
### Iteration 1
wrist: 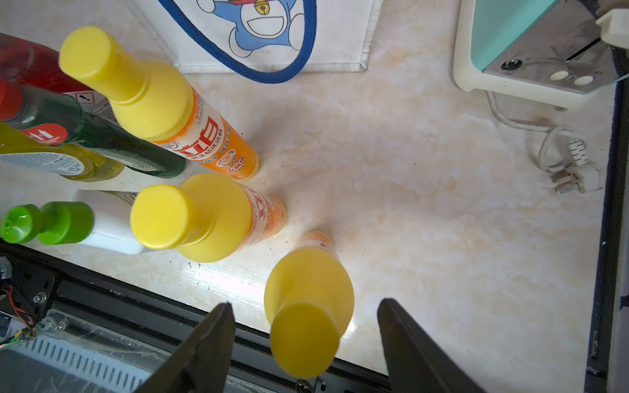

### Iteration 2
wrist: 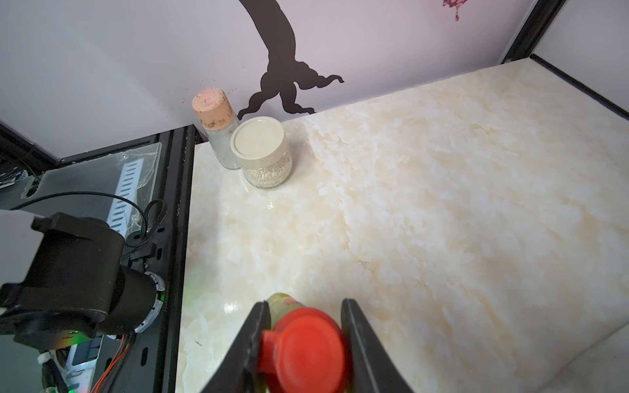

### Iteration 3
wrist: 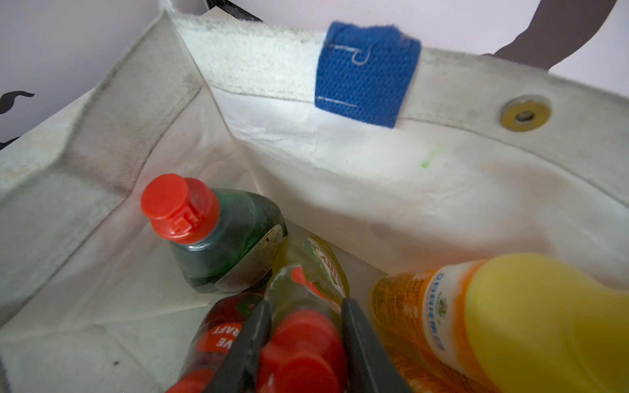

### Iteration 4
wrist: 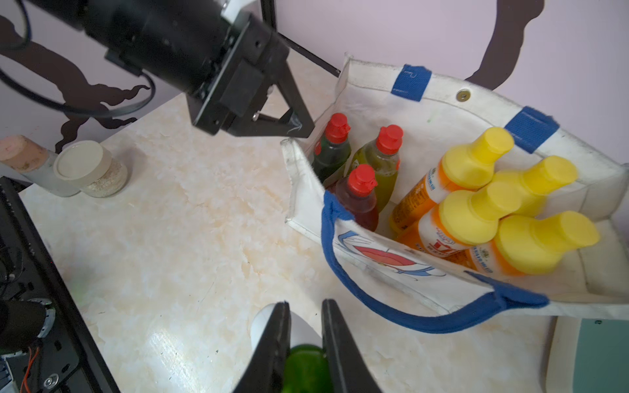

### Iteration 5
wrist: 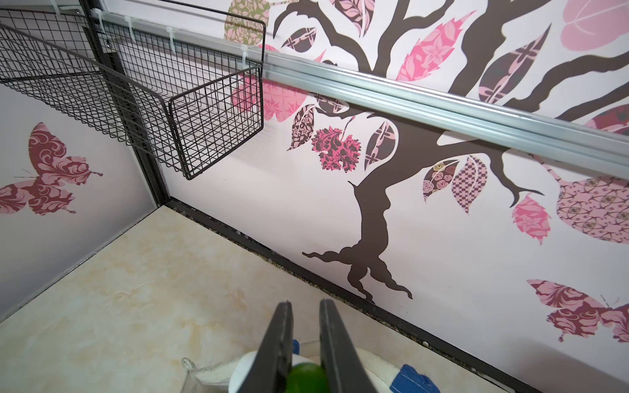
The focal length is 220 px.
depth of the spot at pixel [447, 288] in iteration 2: 251 millimetres.
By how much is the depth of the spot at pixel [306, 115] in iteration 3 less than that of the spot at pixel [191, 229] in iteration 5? 460 millimetres.
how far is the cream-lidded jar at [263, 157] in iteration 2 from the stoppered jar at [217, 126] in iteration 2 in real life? 85 millimetres.
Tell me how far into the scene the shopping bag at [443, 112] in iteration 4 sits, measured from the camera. 297 millimetres.
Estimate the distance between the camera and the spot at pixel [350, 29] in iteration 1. 296 millimetres.
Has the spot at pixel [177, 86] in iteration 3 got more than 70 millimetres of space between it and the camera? Yep.
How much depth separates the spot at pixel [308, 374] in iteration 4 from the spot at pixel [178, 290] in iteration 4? 305 millimetres.
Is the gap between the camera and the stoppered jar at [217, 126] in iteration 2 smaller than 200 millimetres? Nope.
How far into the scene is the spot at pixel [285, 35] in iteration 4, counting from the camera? 705 millimetres.
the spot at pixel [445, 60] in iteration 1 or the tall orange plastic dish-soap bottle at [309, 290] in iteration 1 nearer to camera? The tall orange plastic dish-soap bottle at [309, 290] in iteration 1.
